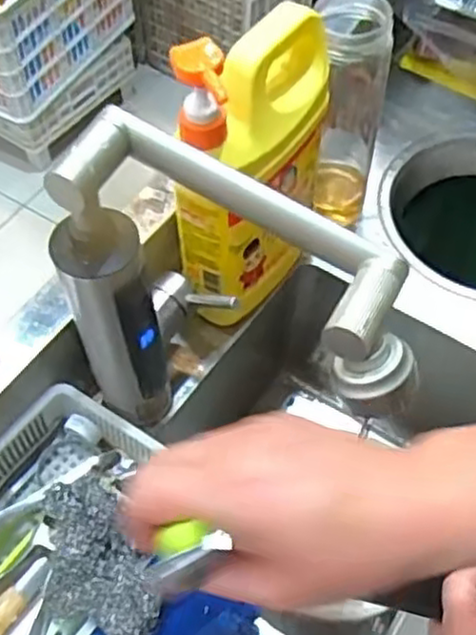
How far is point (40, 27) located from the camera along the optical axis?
63.72 inches

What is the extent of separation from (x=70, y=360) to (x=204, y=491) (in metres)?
0.321

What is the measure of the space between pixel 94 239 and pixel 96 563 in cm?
20.4

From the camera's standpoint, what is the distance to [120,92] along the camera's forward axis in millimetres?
1944

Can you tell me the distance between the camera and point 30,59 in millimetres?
1622

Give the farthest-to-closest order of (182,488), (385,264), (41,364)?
(41,364) > (385,264) > (182,488)

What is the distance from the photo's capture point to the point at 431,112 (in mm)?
815

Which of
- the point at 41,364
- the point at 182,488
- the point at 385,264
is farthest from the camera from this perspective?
the point at 41,364

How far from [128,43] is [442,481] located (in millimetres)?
1811

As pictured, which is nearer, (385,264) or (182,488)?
(182,488)

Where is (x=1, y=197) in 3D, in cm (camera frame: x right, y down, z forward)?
(-57.9, -28.2, 177.9)

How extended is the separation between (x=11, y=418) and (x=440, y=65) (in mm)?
615

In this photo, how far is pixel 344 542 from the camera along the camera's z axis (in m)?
0.271

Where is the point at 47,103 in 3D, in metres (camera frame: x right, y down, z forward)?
(-0.441, -0.480, 1.715)

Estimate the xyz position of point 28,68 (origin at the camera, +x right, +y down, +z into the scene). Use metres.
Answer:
(-0.457, -0.527, 1.625)

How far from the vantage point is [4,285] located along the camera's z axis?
175.2 cm

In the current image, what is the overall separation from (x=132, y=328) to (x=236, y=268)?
125mm

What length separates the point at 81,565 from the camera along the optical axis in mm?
440

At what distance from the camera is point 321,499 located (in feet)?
0.896

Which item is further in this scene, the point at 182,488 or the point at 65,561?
the point at 65,561

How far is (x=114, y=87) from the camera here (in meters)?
1.893

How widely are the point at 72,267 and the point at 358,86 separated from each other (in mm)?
363
